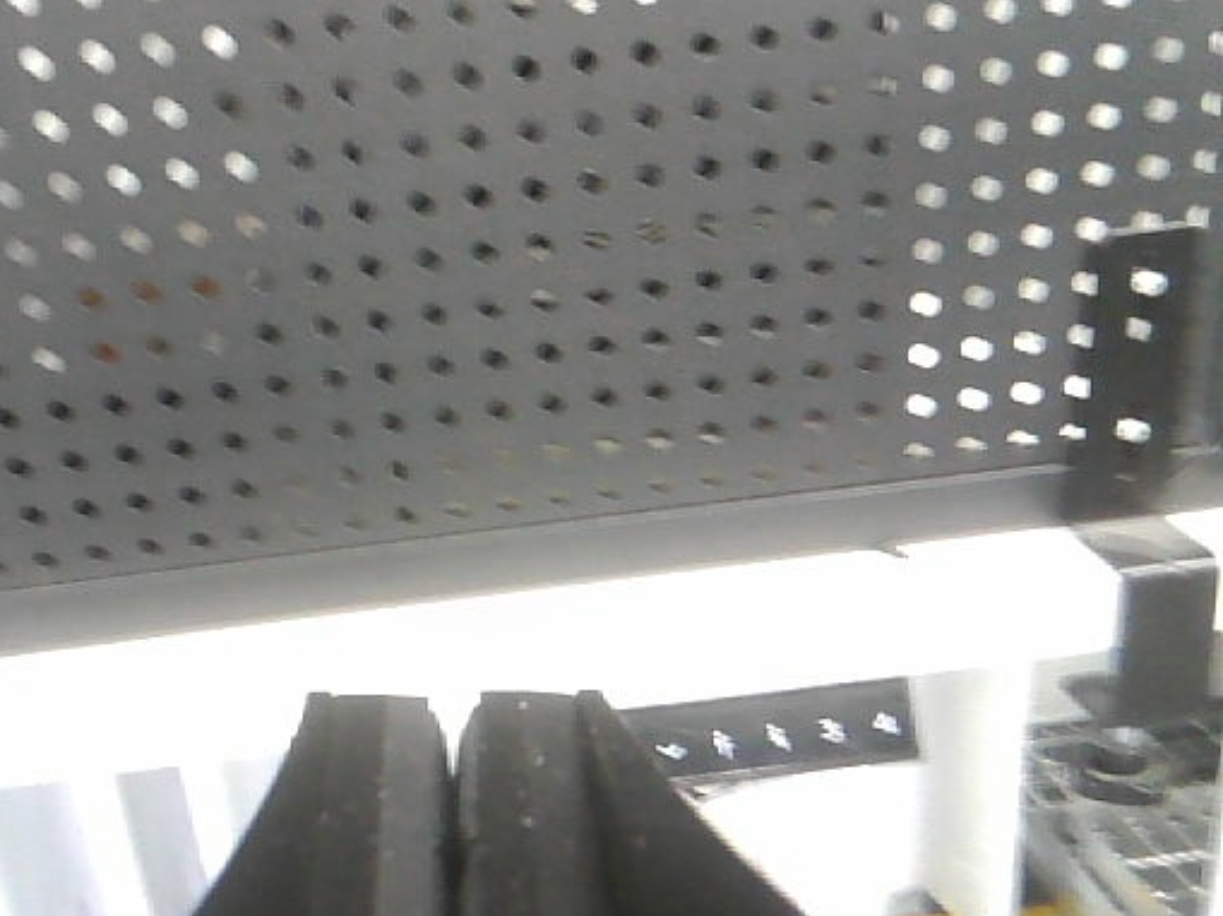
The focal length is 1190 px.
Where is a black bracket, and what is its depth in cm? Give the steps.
Position in the image: (1135, 378)
Opposite edges: (1127, 234), (1147, 721)
Span in the image = √((1147 - 1127)² + (721 - 234)²) = 487 px
Physical span ≈ 14.7 cm
Depth = focal length · physical span / span in the image = 1190 · 14.7 / 487 = 35.9 cm
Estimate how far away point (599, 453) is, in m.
0.37
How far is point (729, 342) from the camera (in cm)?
35.3
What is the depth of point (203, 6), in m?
0.31
